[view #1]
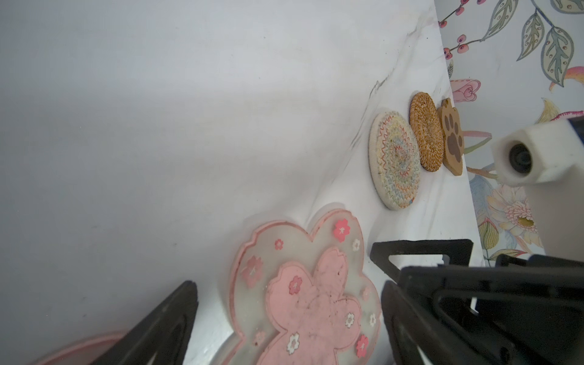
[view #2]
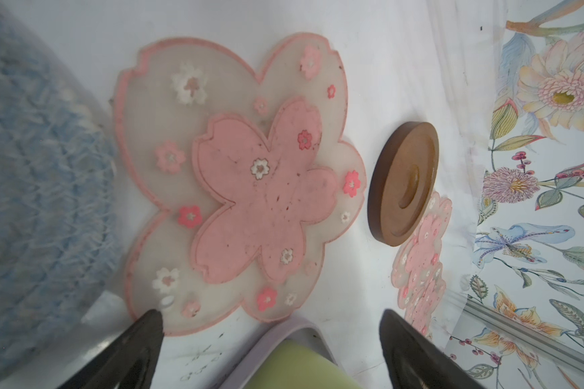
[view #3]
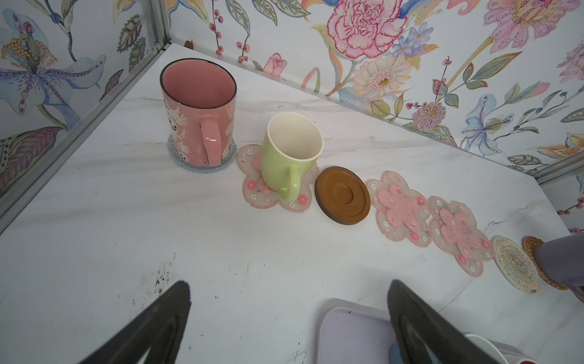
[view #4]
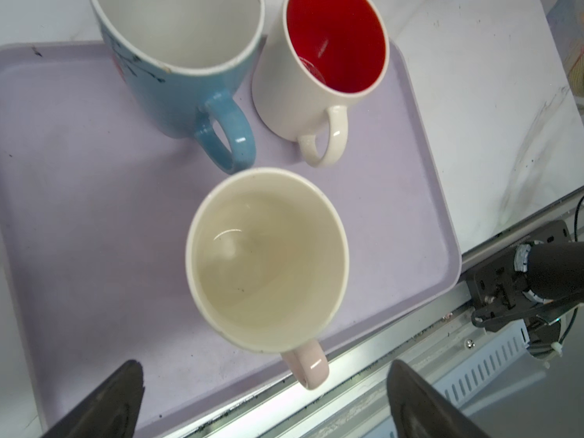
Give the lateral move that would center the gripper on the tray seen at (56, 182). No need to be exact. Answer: Left 6 inches.
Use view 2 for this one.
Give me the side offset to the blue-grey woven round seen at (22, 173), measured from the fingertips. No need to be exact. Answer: Left 3 inches.
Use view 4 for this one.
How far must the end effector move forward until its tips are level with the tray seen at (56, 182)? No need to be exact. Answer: Approximately 5 inches.
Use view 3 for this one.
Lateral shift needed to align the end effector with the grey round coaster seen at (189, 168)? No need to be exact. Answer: Left 6 inches.
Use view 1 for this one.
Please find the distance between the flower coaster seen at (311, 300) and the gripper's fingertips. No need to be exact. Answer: Approximately 2 inches.
